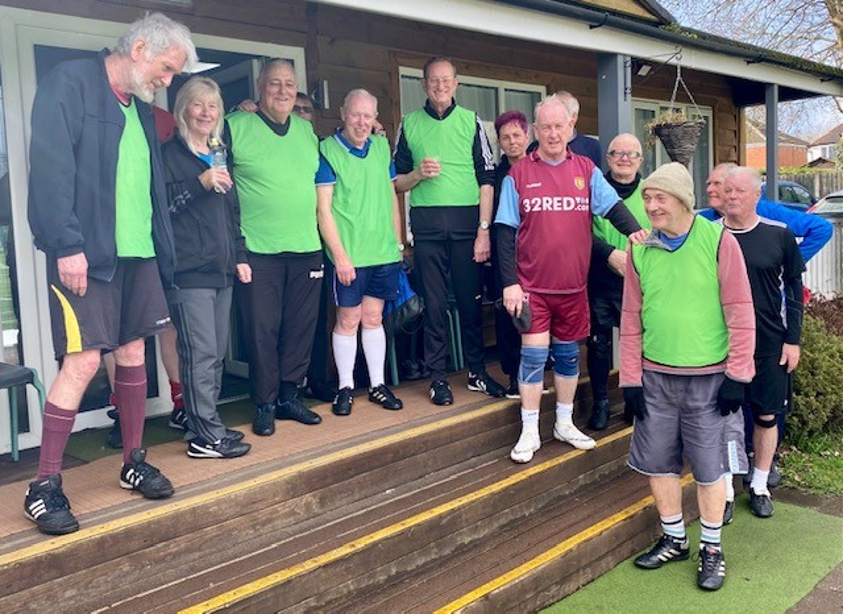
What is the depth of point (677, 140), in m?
5.078
